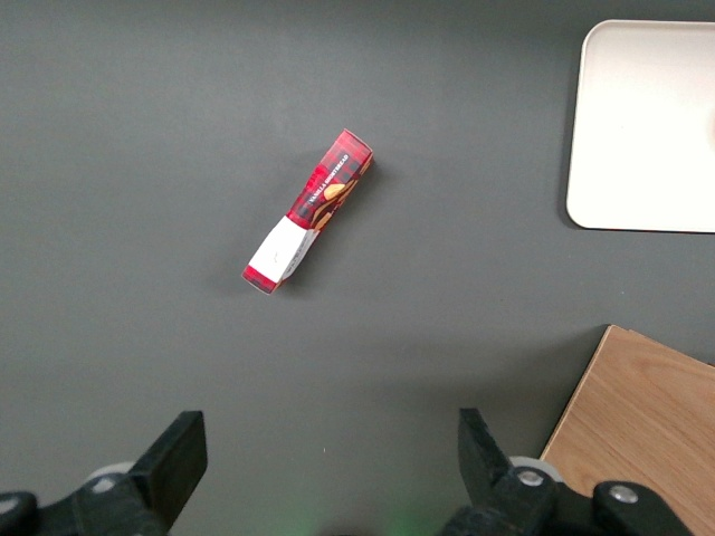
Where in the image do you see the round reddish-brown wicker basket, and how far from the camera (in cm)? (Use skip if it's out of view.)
skip

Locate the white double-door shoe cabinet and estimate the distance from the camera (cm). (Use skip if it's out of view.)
skip

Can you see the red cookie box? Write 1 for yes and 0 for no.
1

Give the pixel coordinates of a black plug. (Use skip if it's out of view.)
skip

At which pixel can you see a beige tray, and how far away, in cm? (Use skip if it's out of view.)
[647, 122], 57.7 cm

